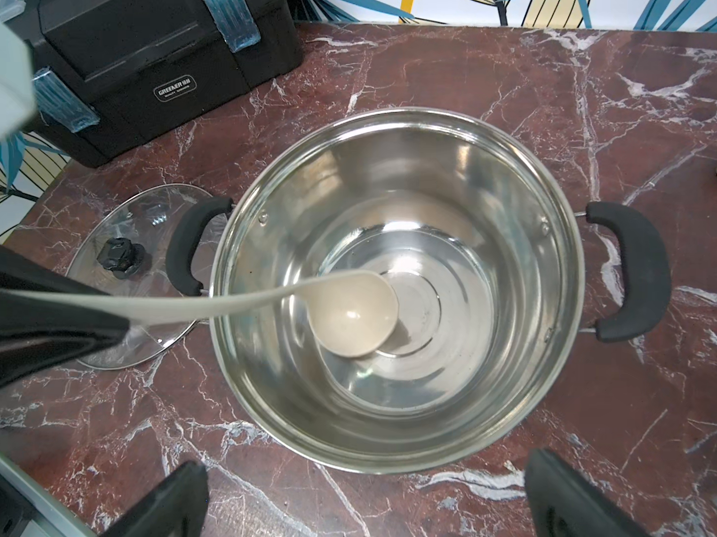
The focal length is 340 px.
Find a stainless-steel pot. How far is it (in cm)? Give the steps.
Location: (530, 291)
Edges: (397, 109), (397, 471)
Size in pixels = 471 - 109 = 362 px
Physical size ≈ 25.6 cm
Depth = focal length · physical size / size in pixels = 340 · 25.6 / 362 = 24.0 cm
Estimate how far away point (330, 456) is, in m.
0.196
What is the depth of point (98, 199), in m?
0.516
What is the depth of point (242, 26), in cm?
44.9
